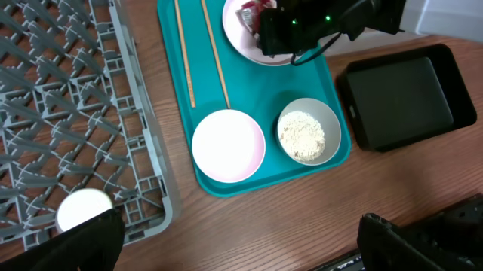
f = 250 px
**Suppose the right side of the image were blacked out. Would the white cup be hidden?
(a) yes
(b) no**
(b)

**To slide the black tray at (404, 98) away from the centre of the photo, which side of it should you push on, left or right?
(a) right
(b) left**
(b)

